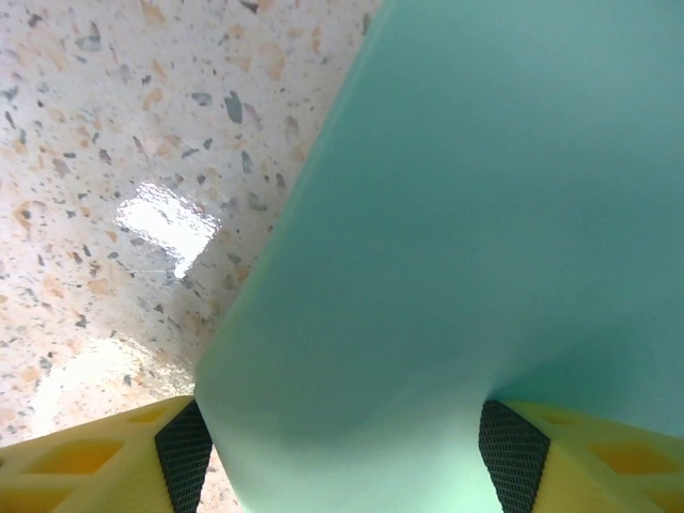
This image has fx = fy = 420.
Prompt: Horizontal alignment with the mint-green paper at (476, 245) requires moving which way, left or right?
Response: Right, as far as I can tell.

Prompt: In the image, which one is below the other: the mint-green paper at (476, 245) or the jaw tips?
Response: The jaw tips appear below the mint-green paper at (476, 245) in the image.

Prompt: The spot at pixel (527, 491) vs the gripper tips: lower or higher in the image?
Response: In the image, the spot at pixel (527, 491) appears lower than the gripper tips.

